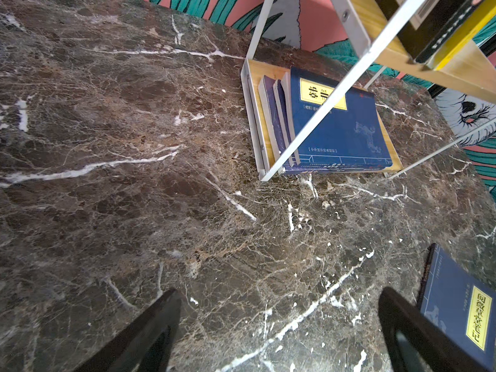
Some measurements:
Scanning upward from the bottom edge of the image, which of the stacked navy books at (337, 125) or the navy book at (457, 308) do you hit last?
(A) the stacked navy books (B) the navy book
A
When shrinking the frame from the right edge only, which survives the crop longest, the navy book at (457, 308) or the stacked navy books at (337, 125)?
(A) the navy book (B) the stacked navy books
B
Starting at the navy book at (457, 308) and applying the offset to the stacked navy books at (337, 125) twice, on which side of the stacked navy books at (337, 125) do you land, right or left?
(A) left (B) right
A
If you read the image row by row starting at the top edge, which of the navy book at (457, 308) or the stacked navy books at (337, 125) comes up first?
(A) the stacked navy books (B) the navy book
A
